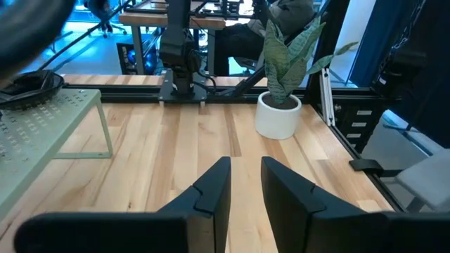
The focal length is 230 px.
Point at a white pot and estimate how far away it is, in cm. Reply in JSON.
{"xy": [275, 120], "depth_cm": 48.0}
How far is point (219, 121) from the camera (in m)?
0.552
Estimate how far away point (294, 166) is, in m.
0.441
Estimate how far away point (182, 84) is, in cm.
58.9
